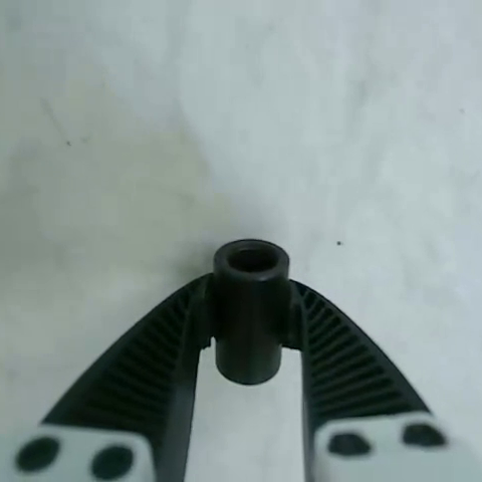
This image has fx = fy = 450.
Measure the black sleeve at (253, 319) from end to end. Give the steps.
Actual size: about 4.3 cm
Opposite edges: (251, 239), (255, 383)
Apparent size = sqrt((255 - 251)^2 + (383 - 239)^2) = 144 px
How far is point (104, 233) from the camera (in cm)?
13.5
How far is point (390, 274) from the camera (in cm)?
14.8
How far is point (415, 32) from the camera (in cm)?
12.3
